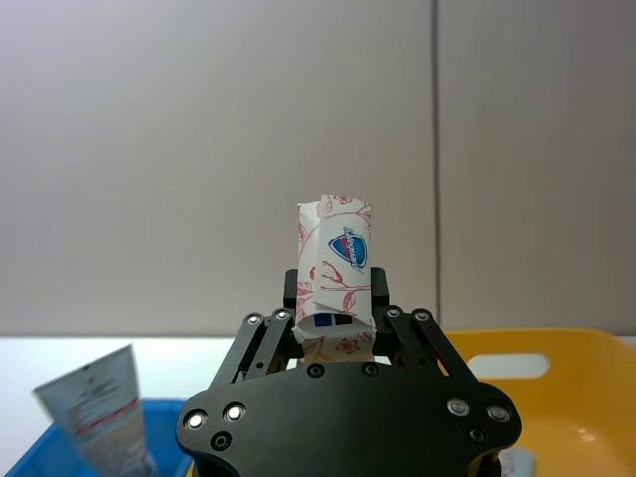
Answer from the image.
The real-world distance between the blue shield logo @ 348,245 and the large yellow bin @ 577,409 is approximately 36.4 cm.
Comparing the large yellow bin @ 577,409 and the blue shield logo, the smaller distance from the camera belongs to the blue shield logo.
The width across the blue shield logo works out to 1.4 cm.
